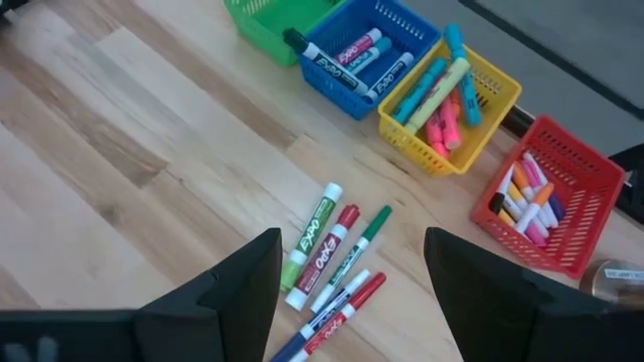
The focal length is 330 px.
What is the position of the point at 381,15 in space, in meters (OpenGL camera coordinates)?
(0.076, 0.219, -0.426)

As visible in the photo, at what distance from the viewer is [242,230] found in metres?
0.342

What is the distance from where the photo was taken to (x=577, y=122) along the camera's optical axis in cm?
154.5

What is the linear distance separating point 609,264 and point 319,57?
0.401 m

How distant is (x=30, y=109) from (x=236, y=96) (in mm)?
224

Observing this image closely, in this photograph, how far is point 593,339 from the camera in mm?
48

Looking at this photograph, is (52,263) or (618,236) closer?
(52,263)

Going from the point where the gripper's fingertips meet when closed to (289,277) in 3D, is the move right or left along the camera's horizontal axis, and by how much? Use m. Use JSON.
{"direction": "left", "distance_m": 0.044}

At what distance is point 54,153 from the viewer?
345 millimetres

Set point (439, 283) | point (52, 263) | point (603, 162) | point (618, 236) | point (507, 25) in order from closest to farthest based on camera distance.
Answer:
point (439, 283), point (52, 263), point (603, 162), point (618, 236), point (507, 25)

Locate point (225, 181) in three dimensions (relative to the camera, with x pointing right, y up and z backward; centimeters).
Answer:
(-10.7, 0.2, -35.8)

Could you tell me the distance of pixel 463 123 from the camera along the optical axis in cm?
41.6

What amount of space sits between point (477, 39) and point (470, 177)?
1566 mm

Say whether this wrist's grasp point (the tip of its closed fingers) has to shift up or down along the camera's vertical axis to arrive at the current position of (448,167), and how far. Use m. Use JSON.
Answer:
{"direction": "up", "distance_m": 0.035}

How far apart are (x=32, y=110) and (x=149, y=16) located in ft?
0.582

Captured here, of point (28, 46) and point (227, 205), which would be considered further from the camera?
point (28, 46)

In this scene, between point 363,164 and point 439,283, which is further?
point 363,164

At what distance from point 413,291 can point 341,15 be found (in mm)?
328

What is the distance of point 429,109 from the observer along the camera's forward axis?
378 mm

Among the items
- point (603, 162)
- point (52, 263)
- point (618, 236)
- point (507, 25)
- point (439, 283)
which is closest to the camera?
point (439, 283)

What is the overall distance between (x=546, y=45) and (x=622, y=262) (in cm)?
175.7

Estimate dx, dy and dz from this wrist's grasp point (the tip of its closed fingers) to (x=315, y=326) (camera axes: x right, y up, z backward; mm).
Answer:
(-18, -118, -203)

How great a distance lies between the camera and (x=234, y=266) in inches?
3.00

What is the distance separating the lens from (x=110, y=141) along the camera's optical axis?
0.357 meters

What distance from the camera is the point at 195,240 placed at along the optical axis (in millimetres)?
333

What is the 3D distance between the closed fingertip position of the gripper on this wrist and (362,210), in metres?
0.260

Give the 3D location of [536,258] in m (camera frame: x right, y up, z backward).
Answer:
(0.219, -0.078, -0.333)
